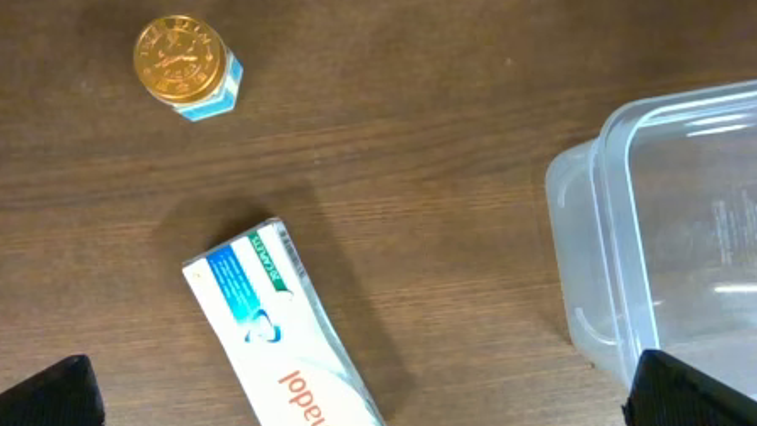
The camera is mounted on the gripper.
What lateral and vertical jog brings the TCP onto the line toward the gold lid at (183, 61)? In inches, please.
3.2 inches left / 0.6 inches up

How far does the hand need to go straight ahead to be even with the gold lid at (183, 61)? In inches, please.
6.7 inches

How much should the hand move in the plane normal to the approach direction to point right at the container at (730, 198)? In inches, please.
7.8 inches right / 2.5 inches down

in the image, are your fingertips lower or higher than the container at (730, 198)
lower

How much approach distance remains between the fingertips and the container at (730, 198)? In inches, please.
7.7 inches

